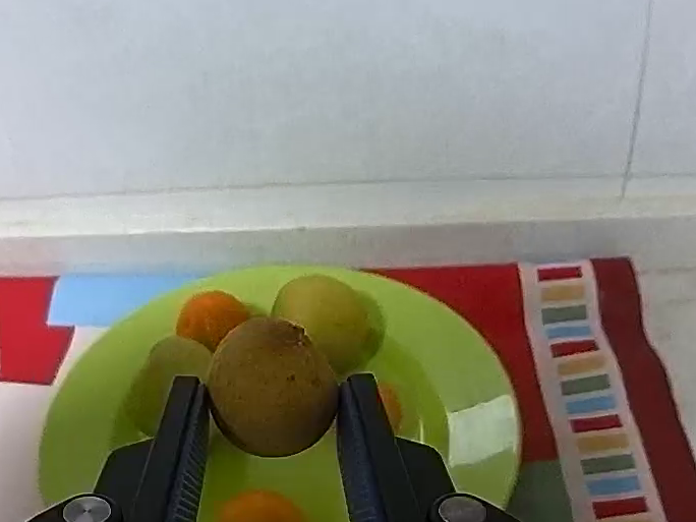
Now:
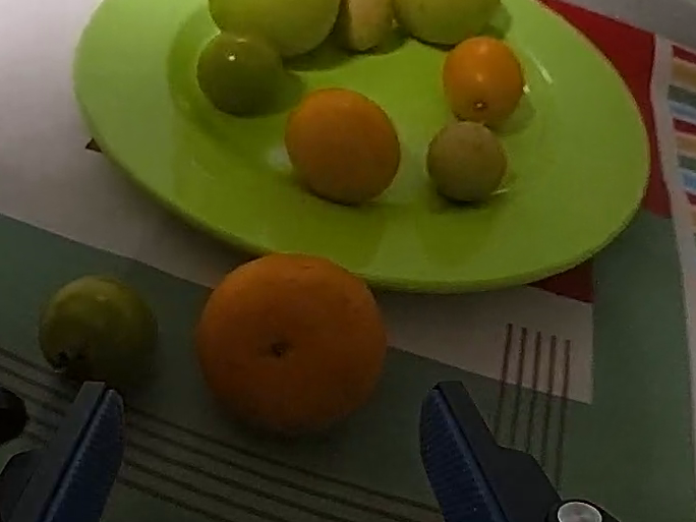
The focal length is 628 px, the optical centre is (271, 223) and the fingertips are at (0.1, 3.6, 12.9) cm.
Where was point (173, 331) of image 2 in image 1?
out of view
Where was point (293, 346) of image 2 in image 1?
out of view
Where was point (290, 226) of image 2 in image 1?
out of view
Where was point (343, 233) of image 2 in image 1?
out of view
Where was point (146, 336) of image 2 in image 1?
out of view
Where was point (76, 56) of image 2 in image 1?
[40, 454]
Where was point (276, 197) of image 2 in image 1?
out of view
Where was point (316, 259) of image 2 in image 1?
out of view
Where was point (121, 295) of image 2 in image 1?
out of view
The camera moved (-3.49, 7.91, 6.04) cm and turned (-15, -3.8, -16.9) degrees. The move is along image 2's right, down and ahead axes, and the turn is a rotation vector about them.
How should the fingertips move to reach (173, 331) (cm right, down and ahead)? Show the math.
Same point in image 1: out of view, so can't triangulate
Depth: about 16.4 cm
Right of the camera = (x - centre x) * depth / focal length = (173 - 271) * 16.4 / 628 = -2.6 cm
Down from the camera = (y - centre y) * depth / focal length = (331 - 223) * 16.4 / 628 = 2.8 cm
Offset = (right, down, depth) - fingertips = (-2.6, 2.8, 16.4) - (0.1, 3.6, 12.9) = (-2.7, -0.8, 3.5) cm
If I closed now, would that point be between the fingertips? no
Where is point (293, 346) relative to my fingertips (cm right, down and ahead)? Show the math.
Same point in image 1: out of view, so can't triangulate
Depth: about 12.7 cm
Right of the camera = (x - centre x) * depth / focal length = (293 - 271) * 12.7 / 628 = 0.4 cm
Down from the camera = (y - centre y) * depth / focal length = (346 - 223) * 12.7 / 628 = 2.5 cm
Offset = (right, down, depth) - fingertips = (0.4, 2.5, 12.7) - (0.1, 3.6, 12.9) = (0.3, -1.1, -0.2) cm
If I closed now, would that point be between the fingertips? maybe
